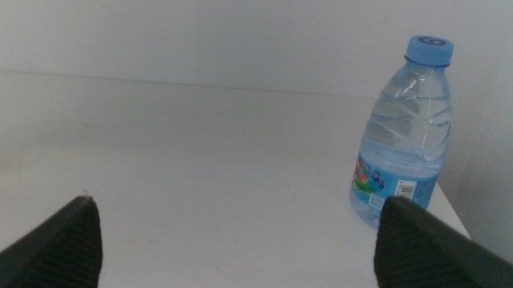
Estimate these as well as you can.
Does the TCP fall short of the bottle at 406,136 after 400 mm along its heading?
[A] Yes
[B] No
-> B
is the bottle at 406,136 left of the jaws
[A] Yes
[B] No
-> B
